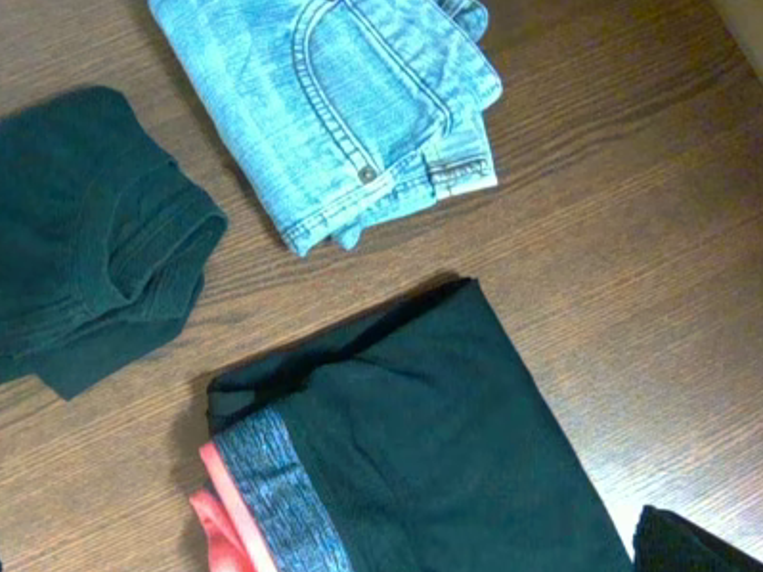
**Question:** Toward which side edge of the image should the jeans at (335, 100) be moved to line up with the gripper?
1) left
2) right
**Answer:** 1)

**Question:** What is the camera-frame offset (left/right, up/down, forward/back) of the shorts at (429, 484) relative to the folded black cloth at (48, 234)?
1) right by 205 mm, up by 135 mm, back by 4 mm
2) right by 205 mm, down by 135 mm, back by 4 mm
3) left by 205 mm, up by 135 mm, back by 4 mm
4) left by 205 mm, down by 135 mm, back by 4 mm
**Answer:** 2)

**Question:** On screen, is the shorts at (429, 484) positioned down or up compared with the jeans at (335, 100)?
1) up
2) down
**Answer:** 2)

